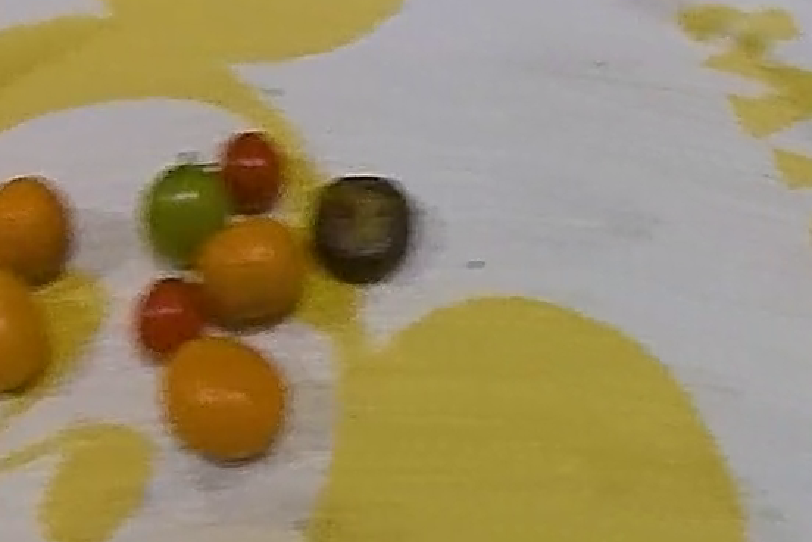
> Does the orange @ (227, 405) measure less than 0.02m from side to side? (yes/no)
no
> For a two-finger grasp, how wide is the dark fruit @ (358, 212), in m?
0.035
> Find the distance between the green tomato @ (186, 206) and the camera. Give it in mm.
303
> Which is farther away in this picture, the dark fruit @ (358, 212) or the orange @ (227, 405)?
dark fruit
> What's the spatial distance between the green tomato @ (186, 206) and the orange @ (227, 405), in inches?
3.1
